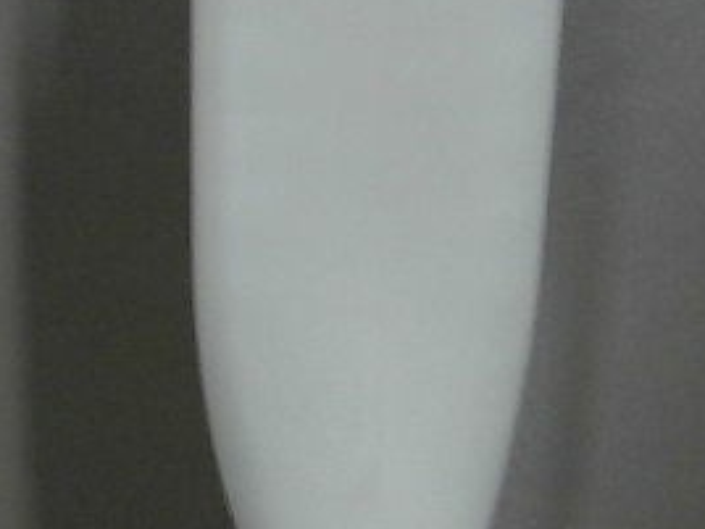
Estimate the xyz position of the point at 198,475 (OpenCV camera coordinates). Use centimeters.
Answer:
(-3.0, 4.0, 23.5)

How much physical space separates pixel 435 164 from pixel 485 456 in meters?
0.03

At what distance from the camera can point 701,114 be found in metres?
0.23

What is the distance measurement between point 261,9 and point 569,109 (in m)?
0.13

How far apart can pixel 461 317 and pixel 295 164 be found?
0.02 m

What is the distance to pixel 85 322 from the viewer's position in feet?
0.75

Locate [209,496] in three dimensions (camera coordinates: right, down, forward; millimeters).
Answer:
(-28, 44, 235)

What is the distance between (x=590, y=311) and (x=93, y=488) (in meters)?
0.10

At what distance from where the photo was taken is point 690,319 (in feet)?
0.78

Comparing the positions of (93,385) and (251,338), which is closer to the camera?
(251,338)

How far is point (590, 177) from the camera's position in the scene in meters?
0.23

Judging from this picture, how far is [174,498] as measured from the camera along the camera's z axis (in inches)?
9.25

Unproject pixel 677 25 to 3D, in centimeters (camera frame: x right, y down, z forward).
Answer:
(6.0, -4.5, 22.9)

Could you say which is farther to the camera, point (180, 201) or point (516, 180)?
point (180, 201)

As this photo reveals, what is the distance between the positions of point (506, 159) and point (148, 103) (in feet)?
0.39

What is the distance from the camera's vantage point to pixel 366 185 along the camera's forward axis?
0.12m

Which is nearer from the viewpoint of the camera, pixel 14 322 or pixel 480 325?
pixel 480 325

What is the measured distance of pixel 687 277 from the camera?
0.24 m

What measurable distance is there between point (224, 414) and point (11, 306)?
115mm

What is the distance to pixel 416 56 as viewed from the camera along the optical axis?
0.11 meters

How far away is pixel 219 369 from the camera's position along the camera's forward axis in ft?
0.40
